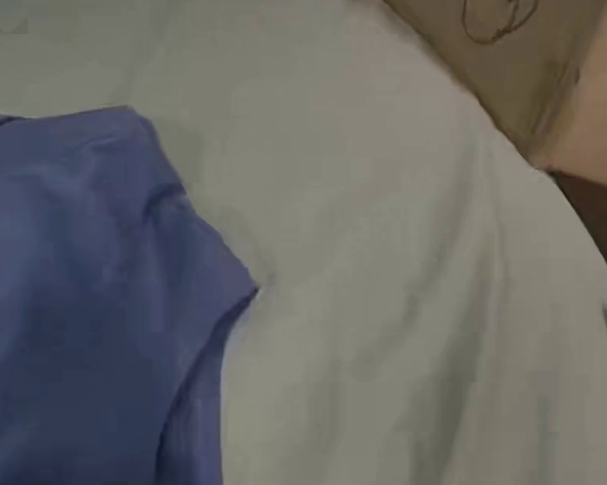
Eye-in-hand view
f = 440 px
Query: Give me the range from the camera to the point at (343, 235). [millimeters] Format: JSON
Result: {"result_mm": 279}
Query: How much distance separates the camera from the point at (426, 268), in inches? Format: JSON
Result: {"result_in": 10.9}
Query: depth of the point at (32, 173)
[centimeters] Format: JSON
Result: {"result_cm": 23.1}
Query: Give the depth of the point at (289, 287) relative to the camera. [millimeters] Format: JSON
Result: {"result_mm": 244}
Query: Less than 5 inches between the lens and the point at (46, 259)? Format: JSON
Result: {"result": false}
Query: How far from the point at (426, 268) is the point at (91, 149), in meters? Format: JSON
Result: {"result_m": 0.218}
